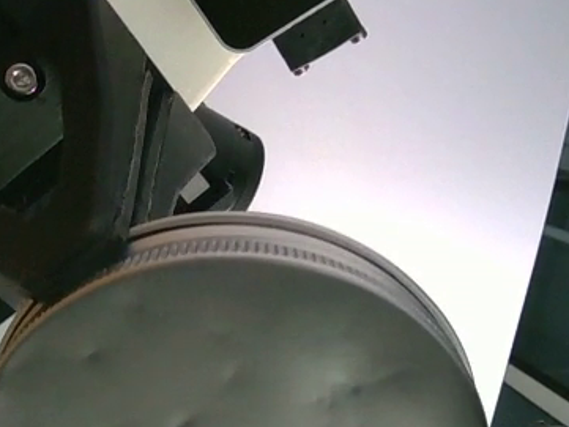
**closer one? the point at column 158, row 235 / the point at column 568, row 389**
the point at column 158, row 235

**Ranking the point at column 391, row 235 and the point at column 327, row 317 by distance from the camera, which comes out farther?**
the point at column 391, row 235

**Which lies at a shorter distance from the camera: the point at column 37, row 21 or the point at column 264, row 237?**
the point at column 264, row 237

